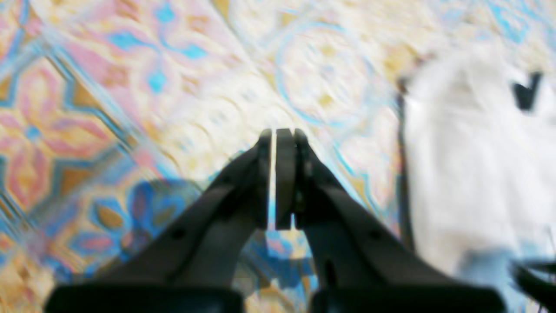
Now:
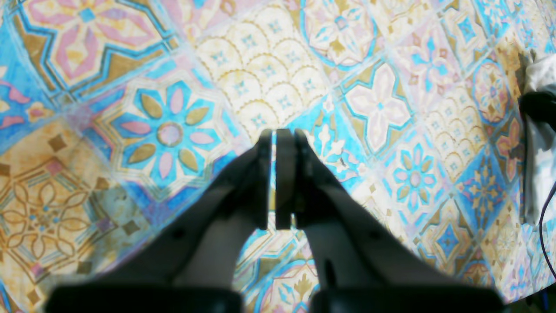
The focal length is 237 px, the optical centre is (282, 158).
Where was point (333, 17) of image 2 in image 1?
[321, 65]
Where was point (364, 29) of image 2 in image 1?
[359, 71]
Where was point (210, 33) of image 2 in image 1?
[178, 116]
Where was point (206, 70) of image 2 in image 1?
[178, 159]
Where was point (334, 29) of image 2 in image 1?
[324, 79]
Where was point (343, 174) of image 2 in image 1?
hidden
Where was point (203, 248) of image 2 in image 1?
on the gripper
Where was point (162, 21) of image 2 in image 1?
[123, 115]
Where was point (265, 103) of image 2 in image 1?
hidden
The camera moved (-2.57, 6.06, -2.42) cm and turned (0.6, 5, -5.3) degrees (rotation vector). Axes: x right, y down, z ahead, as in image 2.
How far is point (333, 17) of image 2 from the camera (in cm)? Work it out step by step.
Match in image 1: (321, 65)
Lens distortion: small
Without the rotation = (321, 65) rotated by (-0.6, -5, 5.3) degrees = (308, 72)
Parallax in y = 72 - 17 = 55 px
Pixels from centre = 72 - 158 = -86 px
Depth = (focal length · move down - pixels from centre · move ahead) / parallax = (237 · 6.06 - (-86) · (-2.42)) / 55 = (1436.22 - 208.12) / 55 = 1228.1 / 55 = 22.3 cm
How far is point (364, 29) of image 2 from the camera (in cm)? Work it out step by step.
Match in image 1: (359, 71)
Lens distortion: small
Without the rotation = (359, 71) rotated by (-0.6, -5, 5.3) degrees = (344, 82)
Parallax in y = 82 - 29 = 53 px
Pixels from centre = 82 - 158 = -76 px
Depth = (focal length · move down - pixels from centre · move ahead) / parallax = (237 · 6.06 - (-76) · (-2.42)) / 53 = (1436.22 - 183.92) / 53 = 1252.3 / 53 = 23.6 cm
